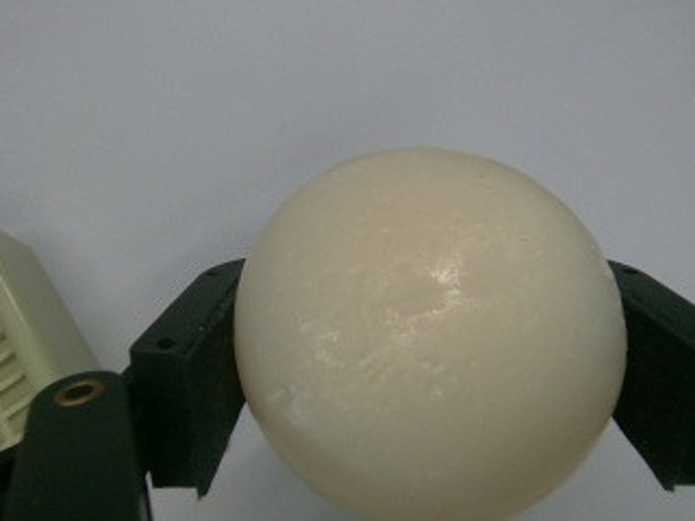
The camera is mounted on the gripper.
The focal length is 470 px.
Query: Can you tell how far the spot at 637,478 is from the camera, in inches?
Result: About 5.7 in.
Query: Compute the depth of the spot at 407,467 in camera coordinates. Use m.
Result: About 0.061 m.
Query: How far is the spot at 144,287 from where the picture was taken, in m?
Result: About 0.188 m.
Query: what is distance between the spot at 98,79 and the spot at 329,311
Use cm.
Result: About 23.7 cm.
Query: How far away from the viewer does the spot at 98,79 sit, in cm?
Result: About 24.4 cm.
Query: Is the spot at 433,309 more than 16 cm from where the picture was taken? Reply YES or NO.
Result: NO.
